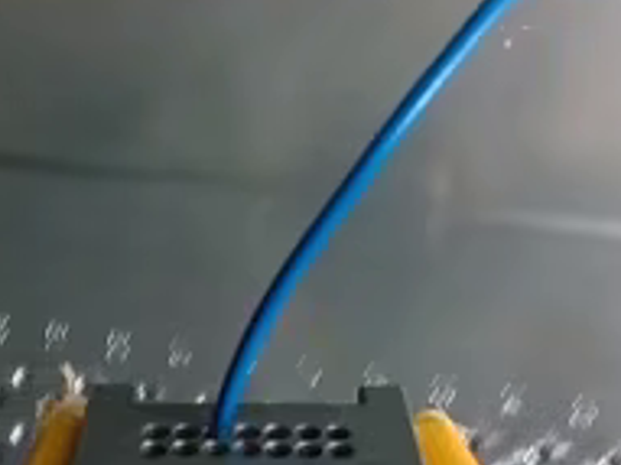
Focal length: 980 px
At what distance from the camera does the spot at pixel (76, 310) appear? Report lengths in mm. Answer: 298
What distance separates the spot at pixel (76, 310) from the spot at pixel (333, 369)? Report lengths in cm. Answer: 8.1
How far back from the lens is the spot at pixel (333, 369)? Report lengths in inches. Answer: 11.5
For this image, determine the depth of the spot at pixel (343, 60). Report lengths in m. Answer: 0.276
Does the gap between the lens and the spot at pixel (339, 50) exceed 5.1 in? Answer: yes
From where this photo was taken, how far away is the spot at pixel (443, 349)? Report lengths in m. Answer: 0.288
